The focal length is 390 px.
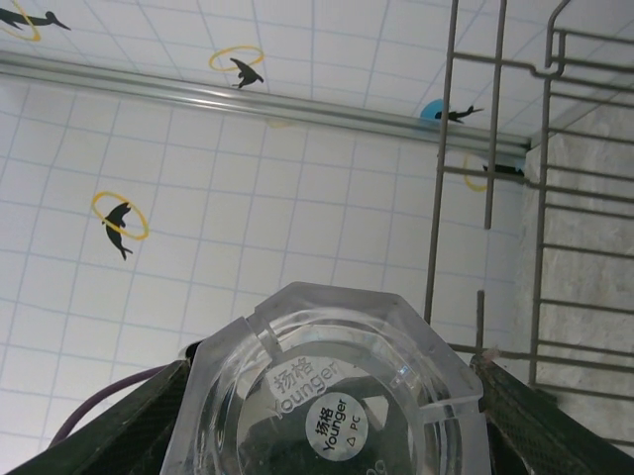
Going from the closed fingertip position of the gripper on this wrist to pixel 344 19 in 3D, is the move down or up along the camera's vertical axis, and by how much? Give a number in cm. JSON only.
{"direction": "up", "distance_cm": 29.8}

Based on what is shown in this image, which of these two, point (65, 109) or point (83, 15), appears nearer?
point (83, 15)

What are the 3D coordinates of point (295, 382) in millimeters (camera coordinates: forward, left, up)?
(92, 6, -34)

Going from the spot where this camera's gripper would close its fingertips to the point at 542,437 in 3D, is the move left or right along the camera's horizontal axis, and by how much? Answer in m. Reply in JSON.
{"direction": "right", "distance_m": 0.033}

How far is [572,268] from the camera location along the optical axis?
1.573ft

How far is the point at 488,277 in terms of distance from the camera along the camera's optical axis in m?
0.67

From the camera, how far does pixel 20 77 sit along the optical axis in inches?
26.38

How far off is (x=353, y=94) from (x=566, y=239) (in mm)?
378

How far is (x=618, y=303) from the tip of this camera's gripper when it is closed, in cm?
43.3

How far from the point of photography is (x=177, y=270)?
25.73 inches

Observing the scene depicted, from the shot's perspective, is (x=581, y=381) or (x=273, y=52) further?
(x=273, y=52)

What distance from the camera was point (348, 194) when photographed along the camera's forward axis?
0.68m

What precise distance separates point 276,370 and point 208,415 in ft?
0.06

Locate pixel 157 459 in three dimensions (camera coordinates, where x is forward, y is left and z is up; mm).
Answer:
(81, 34, -47)

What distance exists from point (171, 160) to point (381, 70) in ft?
1.26

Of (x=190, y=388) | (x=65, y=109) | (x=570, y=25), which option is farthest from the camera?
(x=65, y=109)

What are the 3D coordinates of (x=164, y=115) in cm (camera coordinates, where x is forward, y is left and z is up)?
(68.4, 27.6, 21.8)

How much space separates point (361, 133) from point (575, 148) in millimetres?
328

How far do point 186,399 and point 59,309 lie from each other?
27.20 inches

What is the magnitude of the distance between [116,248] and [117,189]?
103mm

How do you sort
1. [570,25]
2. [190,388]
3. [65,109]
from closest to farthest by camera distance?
[190,388]
[570,25]
[65,109]

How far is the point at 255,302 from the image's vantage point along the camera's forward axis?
0.65 meters

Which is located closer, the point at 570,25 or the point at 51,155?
the point at 570,25

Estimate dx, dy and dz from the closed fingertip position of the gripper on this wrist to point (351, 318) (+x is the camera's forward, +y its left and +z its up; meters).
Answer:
(0.001, -0.005, 0.015)

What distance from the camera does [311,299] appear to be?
0.10m

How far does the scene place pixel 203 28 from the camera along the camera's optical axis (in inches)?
20.39

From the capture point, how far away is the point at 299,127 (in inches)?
27.22
